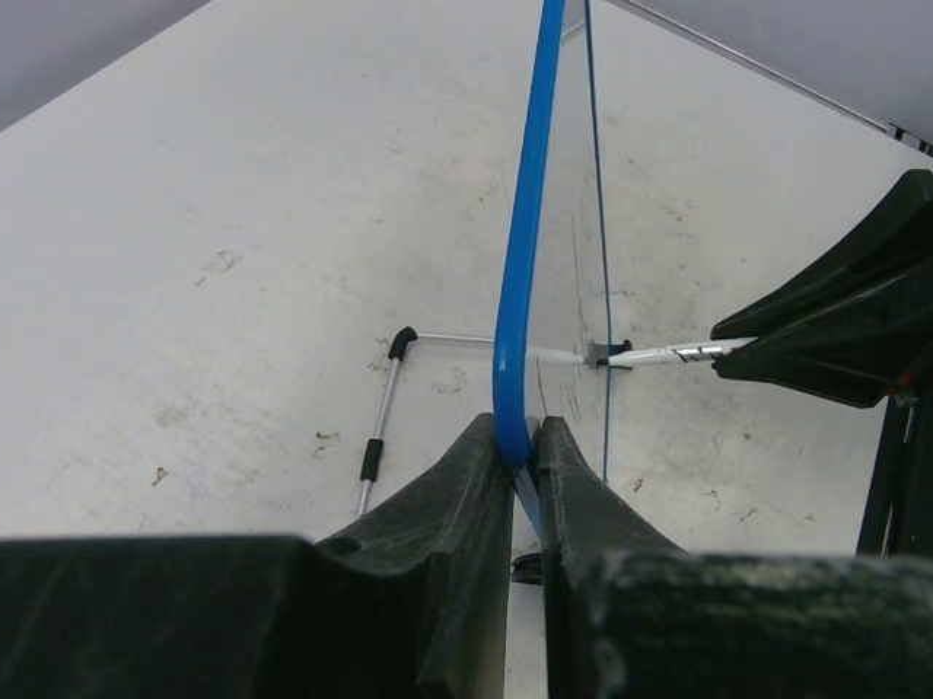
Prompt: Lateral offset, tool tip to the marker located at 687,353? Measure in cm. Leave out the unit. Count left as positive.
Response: -7.6

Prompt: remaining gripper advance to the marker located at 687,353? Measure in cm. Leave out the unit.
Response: 12.4

